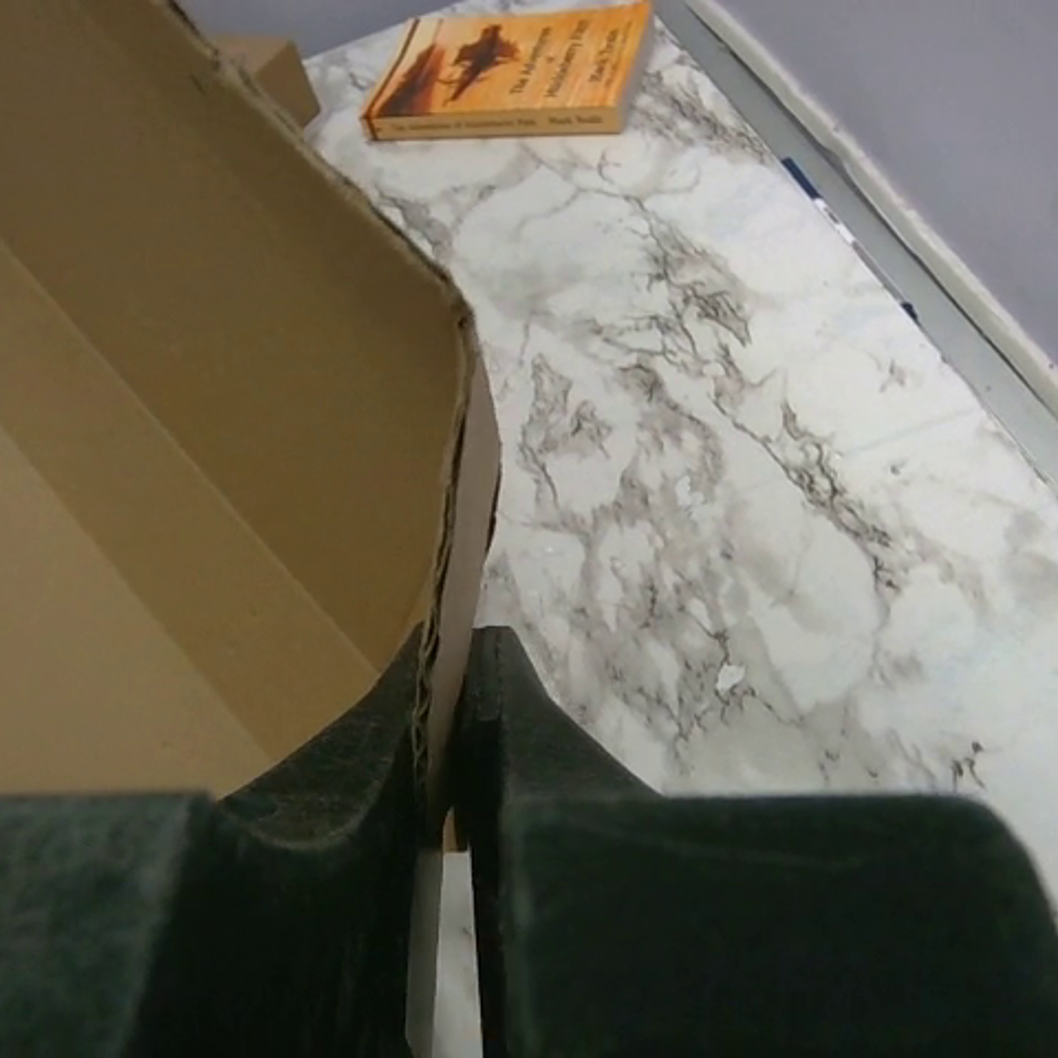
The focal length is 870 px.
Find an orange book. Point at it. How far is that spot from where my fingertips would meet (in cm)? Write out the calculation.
Where the fingertips would meet: at (462, 639), depth ≈ 14.9 cm
Orange book: at (510, 67), depth ≈ 55.7 cm
Forward = object depth - fingertip depth = 55.7 - 14.9 = 40.8 cm
Right of the fingertips ≈ 1.2 cm
Down from the fingertips ≈ -31.9 cm
Straight-line distance = √(forward² + right² + down²) = √(40.8² + 1.2² + (-31.9)²) = 51.8 cm
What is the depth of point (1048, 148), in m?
0.337
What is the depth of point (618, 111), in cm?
51.2
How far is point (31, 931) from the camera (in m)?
0.031
